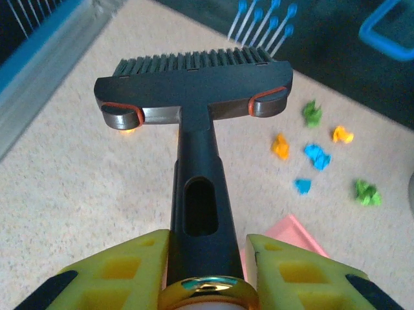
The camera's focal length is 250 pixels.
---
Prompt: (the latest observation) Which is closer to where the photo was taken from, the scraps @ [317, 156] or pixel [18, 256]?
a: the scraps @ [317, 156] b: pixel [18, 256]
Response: b

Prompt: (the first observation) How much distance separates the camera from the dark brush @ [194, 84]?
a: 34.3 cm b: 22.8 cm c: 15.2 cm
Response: c

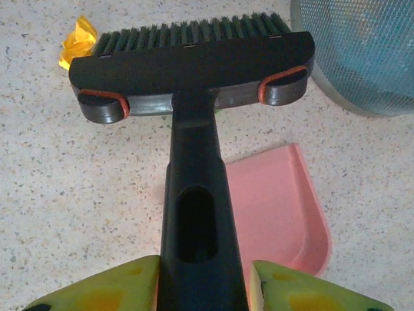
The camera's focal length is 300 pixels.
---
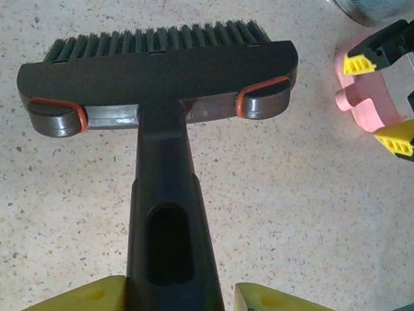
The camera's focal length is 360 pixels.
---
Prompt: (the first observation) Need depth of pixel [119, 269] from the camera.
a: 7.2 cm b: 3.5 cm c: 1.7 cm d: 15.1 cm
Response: a

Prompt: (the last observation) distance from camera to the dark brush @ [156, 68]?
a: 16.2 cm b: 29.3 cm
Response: a

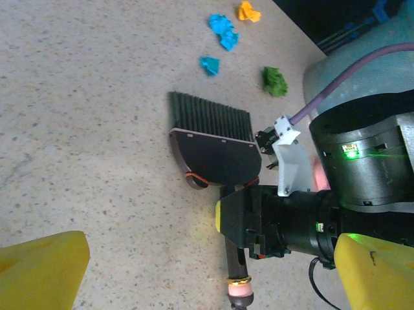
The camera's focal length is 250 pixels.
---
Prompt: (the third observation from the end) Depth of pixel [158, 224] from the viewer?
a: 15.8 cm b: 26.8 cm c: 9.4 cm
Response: b

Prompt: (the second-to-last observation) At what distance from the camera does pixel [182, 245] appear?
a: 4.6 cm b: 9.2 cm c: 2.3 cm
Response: b

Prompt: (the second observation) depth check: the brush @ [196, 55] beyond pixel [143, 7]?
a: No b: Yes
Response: a

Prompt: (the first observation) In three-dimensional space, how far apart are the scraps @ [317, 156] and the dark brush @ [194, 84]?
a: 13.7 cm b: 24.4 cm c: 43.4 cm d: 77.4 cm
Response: c

